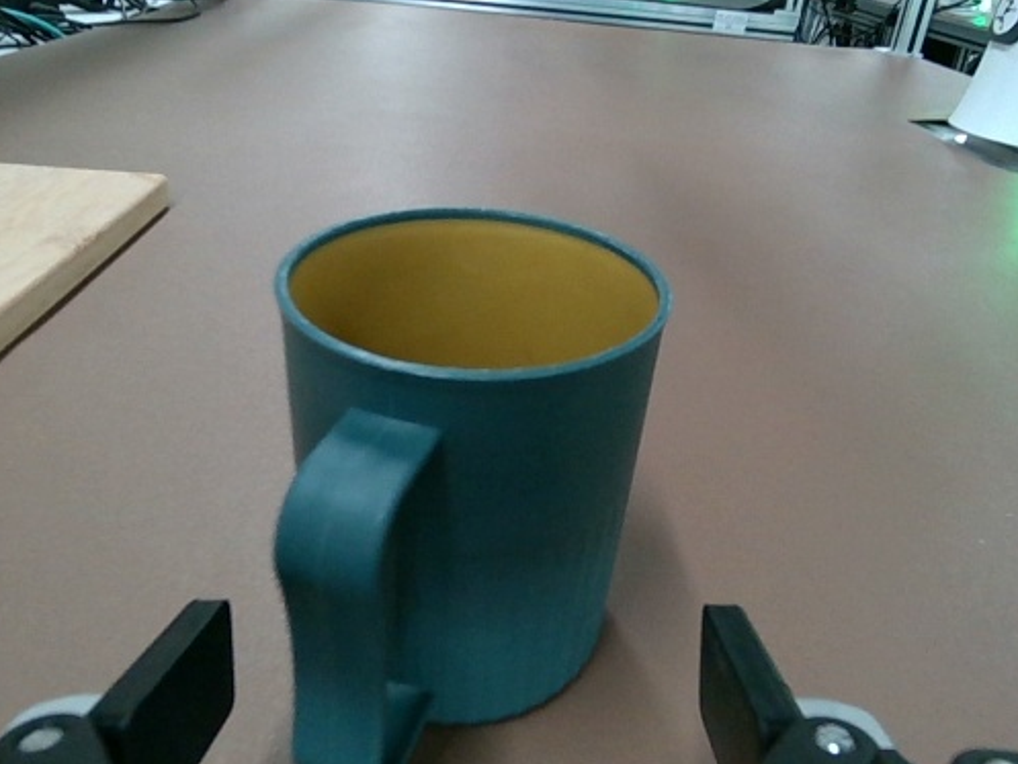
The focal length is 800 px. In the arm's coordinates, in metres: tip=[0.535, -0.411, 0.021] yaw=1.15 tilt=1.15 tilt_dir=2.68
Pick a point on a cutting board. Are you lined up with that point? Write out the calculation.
Cutting board: pixel (11, 236)
Going straight down, the gripper lands at: (470, 618)
Offset right in the image: about -0.216 m
Offset up in the image: about 0.215 m
Image right, in the arm's axes = (cos(yaw), sin(yaw)) = (cos(1.15), sin(1.15)) = (0.408, 0.913)
Image up, in the arm's axes = (-sin(yaw), cos(yaw)) = (-0.913, 0.408)
Move = offset right * image right + offset up * image up = -0.216 * (0.408, 0.913) + 0.215 * (-0.913, 0.408) = (-0.284, -0.109) m
Goal = tip + move = (0.535, -0.411) + (-0.284, -0.109) = (0.251, -0.520) m
Length of the move = sqrt((-0.284)^2 + (-0.109)^2) = 0.304 m
Lined up (within 0.02 m)? 0.304 >= 0.02, so no
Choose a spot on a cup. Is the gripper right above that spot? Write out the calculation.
Cup: pixel (470, 349)
Going straight down, the gripper lands at: (470, 618)
Offset right in the image: about -0.003 m
Offset up in the image: about 0.061 m
Image right, in the arm's axes = (cos(yaw), sin(yaw)) = (cos(1.15), sin(1.15)) = (0.408, 0.913)
Image up, in the arm's axes = (-sin(yaw), cos(yaw)) = (-0.913, 0.408)
Move = offset right * image right + offset up * image up = -0.003 * (0.408, 0.913) + 0.061 * (-0.913, 0.408) = (-0.057, 0.022) m
Goal = tip + move = (0.535, -0.411) + (-0.057, 0.022) = (0.478, -0.389) m
Length of the move = sqrt((-0.057)^2 + 0.022^2) = 0.061 m
Lined up (within 0.02 m)? 0.061 >= 0.02, so no
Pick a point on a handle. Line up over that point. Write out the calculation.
Handle: pixel (361, 719)
Going straight down, the gripper lands at: (470, 618)
Offset right in the image: about -0.017 m
Offset up in the image: about -0.030 m
Image right, in the arm's axes = (cos(yaw), sin(yaw)) = (cos(1.15), sin(1.15)) = (0.408, 0.913)
Image up, in the arm's axes = (-sin(yaw), cos(yaw)) = (-0.913, 0.408)
Move = offset right * image right + offset up * image up = -0.017 * (0.408, 0.913) + (-0.030) * (-0.913, 0.408) = (0.020, -0.028) m
Goal = tip + move = (0.535, -0.411) + (0.020, -0.028) = (0.555, -0.439) m
Length of the move = sqrt(0.020^2 + (-0.028)^2) = 0.034 m
Lined up already (within 0.02 m)? 0.034 >= 0.02, so no
